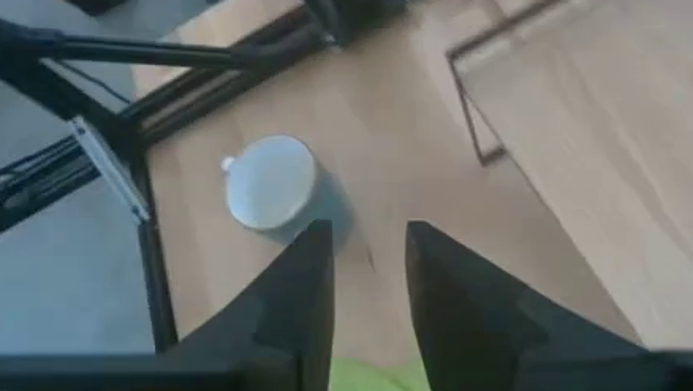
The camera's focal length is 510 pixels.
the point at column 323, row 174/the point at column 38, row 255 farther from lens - the point at column 38, row 255
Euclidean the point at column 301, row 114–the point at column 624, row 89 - 15.1 inches
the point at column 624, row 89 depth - 14.2 inches
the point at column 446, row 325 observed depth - 3.6 inches
